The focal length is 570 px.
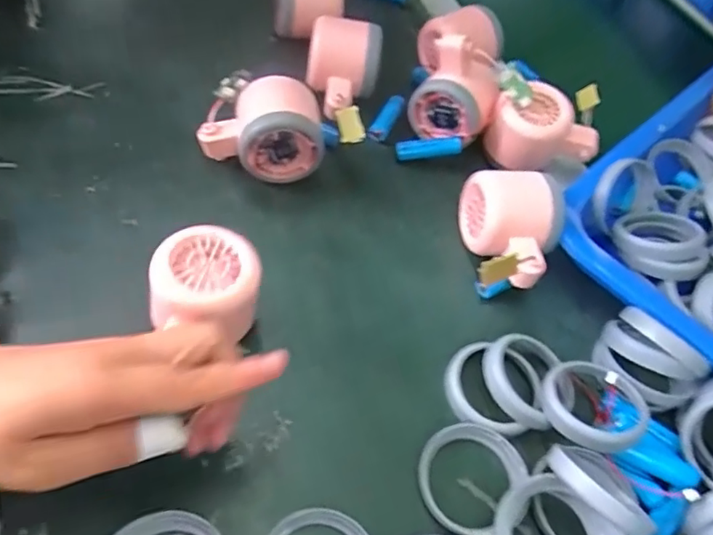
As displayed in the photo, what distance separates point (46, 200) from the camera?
1.210 feet

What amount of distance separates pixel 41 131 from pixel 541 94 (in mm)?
373

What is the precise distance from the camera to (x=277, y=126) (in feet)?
1.247

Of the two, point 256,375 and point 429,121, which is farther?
point 429,121

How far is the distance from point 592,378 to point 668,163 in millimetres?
251

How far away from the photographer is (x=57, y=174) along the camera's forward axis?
0.392 m

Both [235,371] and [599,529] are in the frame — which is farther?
[599,529]

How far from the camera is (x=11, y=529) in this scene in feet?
0.861

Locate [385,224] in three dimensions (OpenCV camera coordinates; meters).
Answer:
(0.021, -0.031, 0.413)

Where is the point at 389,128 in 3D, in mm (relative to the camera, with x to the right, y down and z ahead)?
(28, -115, 473)

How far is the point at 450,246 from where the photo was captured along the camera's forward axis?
413mm

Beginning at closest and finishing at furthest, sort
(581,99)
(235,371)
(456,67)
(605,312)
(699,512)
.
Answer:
(235,371) → (699,512) → (605,312) → (456,67) → (581,99)

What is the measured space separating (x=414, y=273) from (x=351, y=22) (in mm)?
218

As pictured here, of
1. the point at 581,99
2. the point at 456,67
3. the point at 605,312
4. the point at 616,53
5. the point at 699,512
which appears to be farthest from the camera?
the point at 616,53

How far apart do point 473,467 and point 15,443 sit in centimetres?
22.9

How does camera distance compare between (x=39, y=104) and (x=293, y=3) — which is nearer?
(x=39, y=104)

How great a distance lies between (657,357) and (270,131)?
27.9 cm

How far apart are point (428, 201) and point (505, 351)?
5.51 inches

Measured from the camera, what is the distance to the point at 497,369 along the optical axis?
34.3cm

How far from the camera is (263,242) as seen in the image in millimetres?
387

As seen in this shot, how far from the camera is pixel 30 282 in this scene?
334 mm

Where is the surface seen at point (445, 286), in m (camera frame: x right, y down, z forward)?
(0.061, 0.013, 0.392)

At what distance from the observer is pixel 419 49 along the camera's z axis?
512 millimetres
